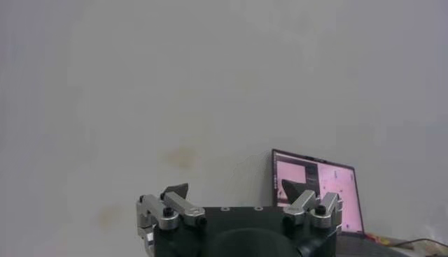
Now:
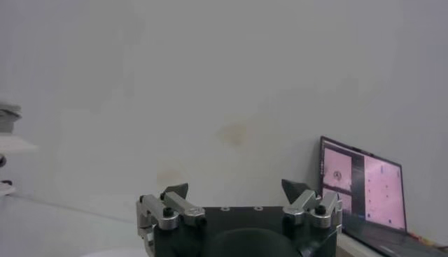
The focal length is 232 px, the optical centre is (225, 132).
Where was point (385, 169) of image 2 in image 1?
[339, 174]
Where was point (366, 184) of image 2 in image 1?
[321, 191]
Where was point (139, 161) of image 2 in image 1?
[76, 200]
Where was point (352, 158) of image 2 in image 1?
[305, 168]
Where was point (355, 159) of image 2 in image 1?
[309, 168]
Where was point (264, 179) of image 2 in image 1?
[217, 200]
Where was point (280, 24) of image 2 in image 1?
[219, 41]
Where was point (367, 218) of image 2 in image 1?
hidden
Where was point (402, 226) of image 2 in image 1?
[360, 229]
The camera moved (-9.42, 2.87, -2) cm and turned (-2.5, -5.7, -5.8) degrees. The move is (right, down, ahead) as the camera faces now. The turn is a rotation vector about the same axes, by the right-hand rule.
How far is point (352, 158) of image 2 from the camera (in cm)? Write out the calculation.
Match in image 1: (305, 168)
Lens distortion: small
Corrected for the turn = (305, 168) rotated by (2.5, 5.7, 5.8) degrees = (327, 168)
Parallax in x = 327 - 352 = -25 px
Pixels from centre = 327 - 225 = 102 px
Depth = (focal length × move right - pixels from centre × move ahead) / parallax = (232 × (-9.42) - 102 × (-2)) / (-25) = (-2185.44 - (-204)) / (-25) = -1981.44 / (-25) = 79.3 cm
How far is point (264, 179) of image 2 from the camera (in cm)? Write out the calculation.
Match in image 1: (217, 200)
Lens distortion: small
Corrected for the turn = (217, 200) rotated by (2.5, 5.7, 5.8) degrees = (234, 189)
Parallax in x = 234 - 264 = -30 px
Pixels from centre = 234 - 225 = 9 px
Depth = (focal length × move right - pixels from centre × move ahead) / parallax = (232 × (-9.42) - 9 × (-2)) / (-30) = (-2185.44 - (-18)) / (-30) = -2167.44 / (-30) = 72.2 cm
